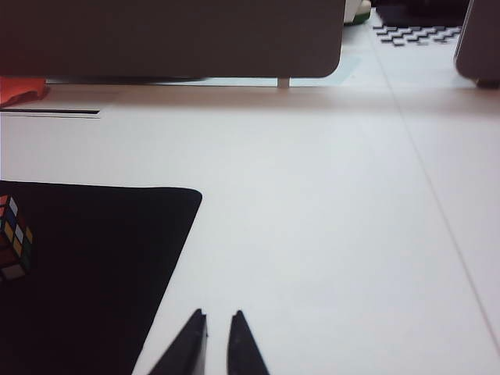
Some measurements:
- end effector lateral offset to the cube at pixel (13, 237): 21.1 centimeters left
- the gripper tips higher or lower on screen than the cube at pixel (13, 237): lower
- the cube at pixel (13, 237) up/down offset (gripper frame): 12.5 centimeters down
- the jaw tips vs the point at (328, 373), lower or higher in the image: higher
